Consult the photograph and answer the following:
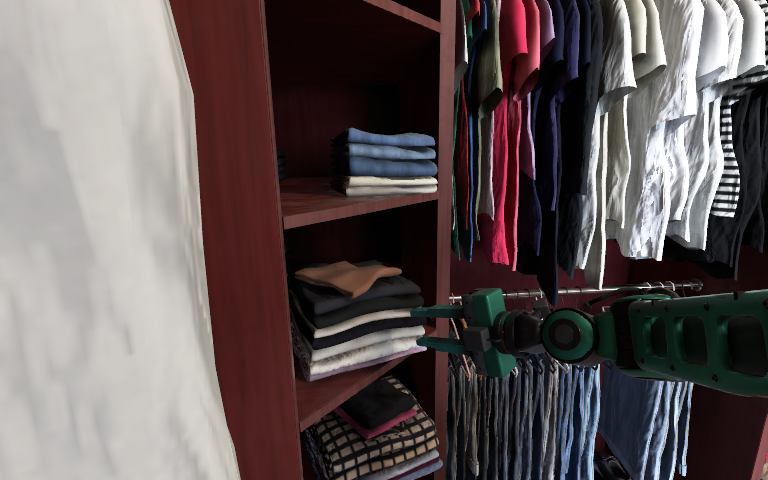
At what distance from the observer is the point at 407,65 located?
1.043 m

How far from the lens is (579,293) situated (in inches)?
48.82

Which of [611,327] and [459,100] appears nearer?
[611,327]

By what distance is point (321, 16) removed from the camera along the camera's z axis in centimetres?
65.6

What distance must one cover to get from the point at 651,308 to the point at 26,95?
0.454m

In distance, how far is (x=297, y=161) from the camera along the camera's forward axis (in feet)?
4.486

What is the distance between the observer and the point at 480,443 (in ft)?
3.920

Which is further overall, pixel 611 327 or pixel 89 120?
pixel 611 327

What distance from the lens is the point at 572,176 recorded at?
3.067 ft

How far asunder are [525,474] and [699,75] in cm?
123.1

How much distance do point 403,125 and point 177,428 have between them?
4.123ft

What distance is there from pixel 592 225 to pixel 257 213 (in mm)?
852

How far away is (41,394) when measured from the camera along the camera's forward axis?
0.103 m

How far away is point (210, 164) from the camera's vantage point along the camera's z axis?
1.605 feet

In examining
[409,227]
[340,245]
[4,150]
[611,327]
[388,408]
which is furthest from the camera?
[340,245]

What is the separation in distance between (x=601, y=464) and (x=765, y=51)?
1602mm

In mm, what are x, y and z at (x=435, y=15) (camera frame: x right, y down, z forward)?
(110, -478, 799)

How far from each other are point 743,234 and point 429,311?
3.335ft

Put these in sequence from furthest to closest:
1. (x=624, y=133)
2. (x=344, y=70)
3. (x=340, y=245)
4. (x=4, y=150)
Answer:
1. (x=340, y=245)
2. (x=344, y=70)
3. (x=624, y=133)
4. (x=4, y=150)

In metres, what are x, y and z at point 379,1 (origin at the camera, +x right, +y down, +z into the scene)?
(-0.007, -0.392, 0.617)

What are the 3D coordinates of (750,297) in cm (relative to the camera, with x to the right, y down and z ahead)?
(23.3, 3.7, 23.9)

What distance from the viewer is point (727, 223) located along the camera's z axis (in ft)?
3.390

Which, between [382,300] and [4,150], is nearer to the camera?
[4,150]
